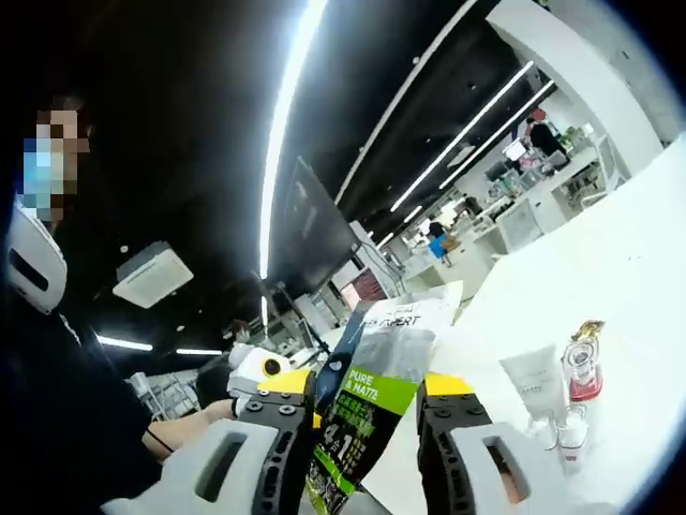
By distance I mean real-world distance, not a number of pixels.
Q1. what is distance between the spot at (507,140) and the spot at (470,287)
No need to be exact.
A1. Estimated: 4.8 m.

Q2. Give me the range from the camera to the spot at (382,116). No need to be exact.
A2. It's 2.6 m away.

Q3. Say the depth of the spot at (300,181). No need to be exact.
A3. It's about 0.7 m away.

Q4. The spot at (423,401): less than 0.2 m from camera? Yes or no?
A4. Yes.

Q5. How much larger is the depth of the spot at (507,140) than that of the spot at (470,287)? No need to be exact.
A5. Roughly 1.6 m farther from the camera.

